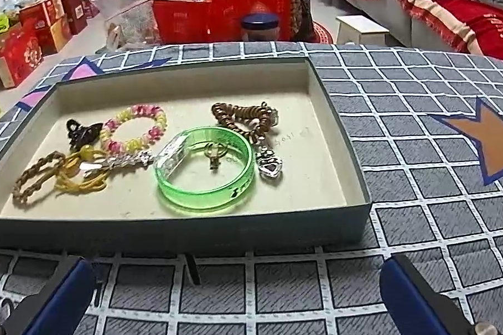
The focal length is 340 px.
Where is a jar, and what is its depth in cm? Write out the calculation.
Location: (258, 28)
Edges: (241, 28), (279, 26)
Size in the image = sqrt((279 - 241)**2 + (28 - 26)**2) = 38 px
Actual size ~ 8.5 cm
Depth = focal length * actual size / size in the image = 340 * 8.5 / 38 = 76.1 cm
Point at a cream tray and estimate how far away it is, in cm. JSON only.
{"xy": [55, 225], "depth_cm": 18.9}
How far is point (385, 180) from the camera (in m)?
0.243
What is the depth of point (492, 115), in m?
0.300
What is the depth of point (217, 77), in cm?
34.7
